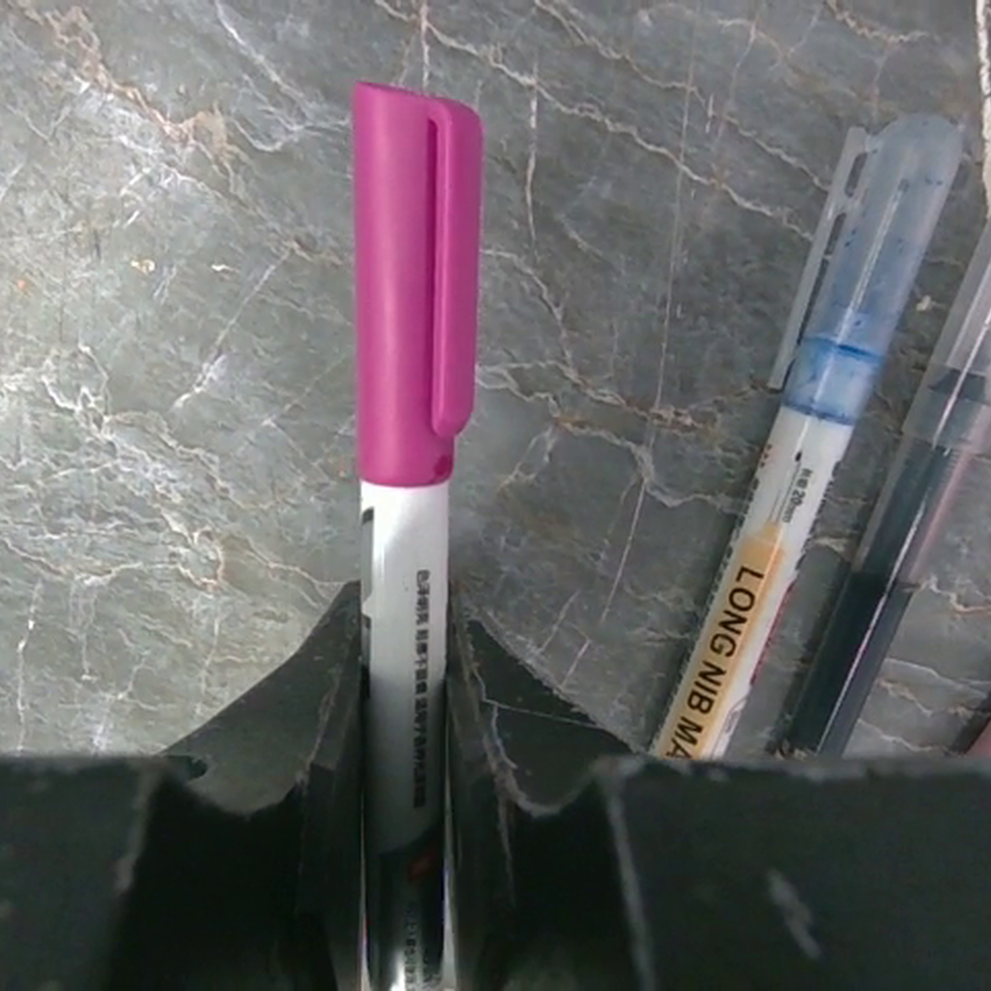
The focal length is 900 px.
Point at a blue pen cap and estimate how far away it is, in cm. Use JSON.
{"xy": [892, 207], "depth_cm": 12.5}
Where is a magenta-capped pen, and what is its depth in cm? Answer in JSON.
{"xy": [418, 133], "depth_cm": 8.7}
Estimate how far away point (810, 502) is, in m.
0.136
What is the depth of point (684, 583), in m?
0.151
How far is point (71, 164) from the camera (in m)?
0.135
